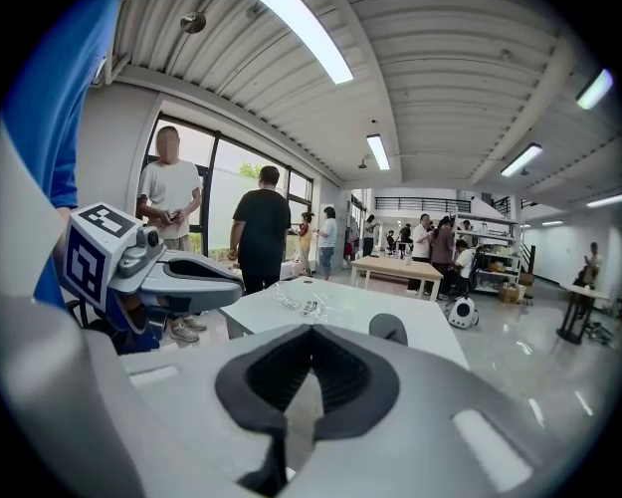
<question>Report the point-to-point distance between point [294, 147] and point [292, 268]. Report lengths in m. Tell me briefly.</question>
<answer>Around 2.52 m, point to point.</answer>
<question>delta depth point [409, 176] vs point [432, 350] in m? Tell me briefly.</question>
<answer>Approximately 3.21 m.</answer>
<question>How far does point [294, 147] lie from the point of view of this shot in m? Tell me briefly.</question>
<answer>I'd estimate 2.70 m.</answer>
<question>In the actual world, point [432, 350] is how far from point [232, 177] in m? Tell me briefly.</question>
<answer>Around 2.94 m, point to point.</answer>
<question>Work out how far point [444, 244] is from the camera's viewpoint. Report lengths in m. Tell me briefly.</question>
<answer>The depth is 2.28 m.</answer>
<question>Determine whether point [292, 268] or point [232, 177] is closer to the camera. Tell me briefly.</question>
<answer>Point [232, 177] is closest.</answer>
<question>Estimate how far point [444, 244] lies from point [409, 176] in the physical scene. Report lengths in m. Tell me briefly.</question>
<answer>Looks like 2.32 m.</answer>
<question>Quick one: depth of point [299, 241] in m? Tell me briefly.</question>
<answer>3.38 m or so.</answer>
